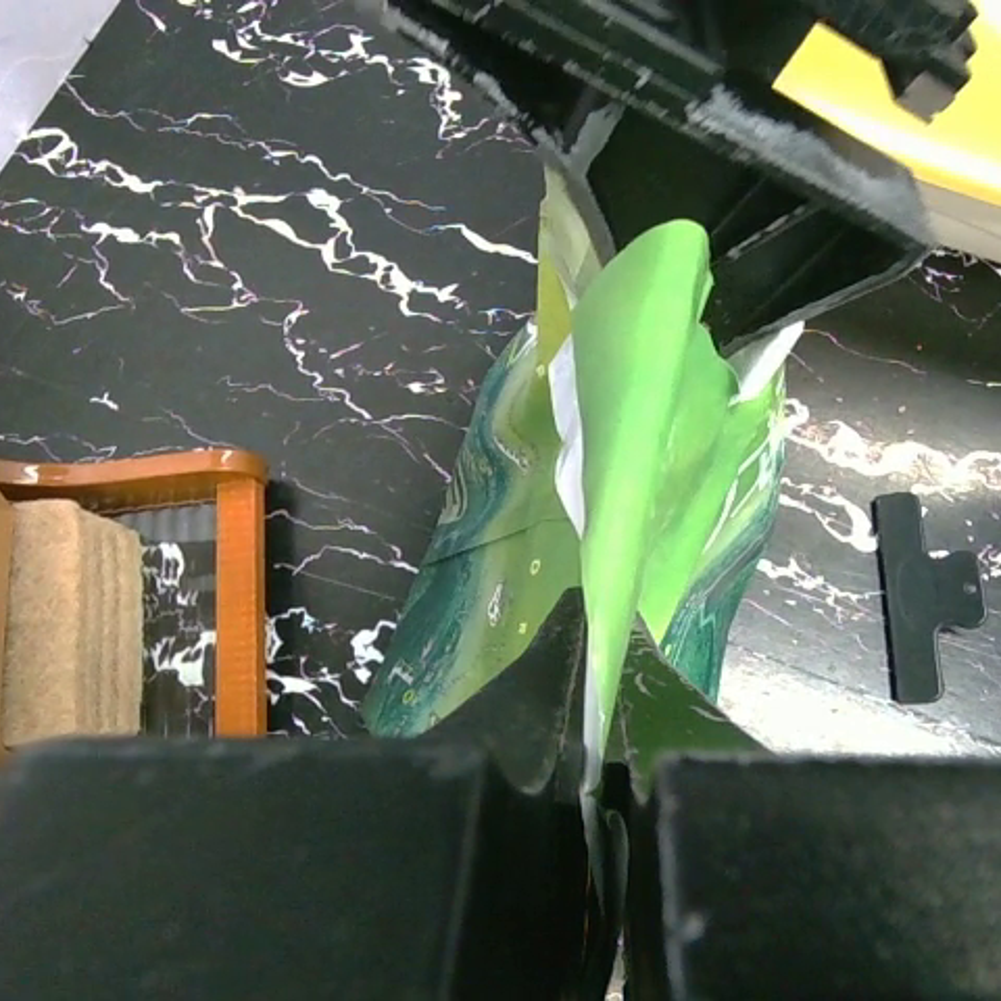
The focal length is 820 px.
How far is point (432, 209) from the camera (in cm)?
45.7
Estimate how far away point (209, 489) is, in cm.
38.8
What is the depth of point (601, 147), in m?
0.134
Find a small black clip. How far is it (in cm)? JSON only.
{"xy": [922, 593], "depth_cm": 38.6}
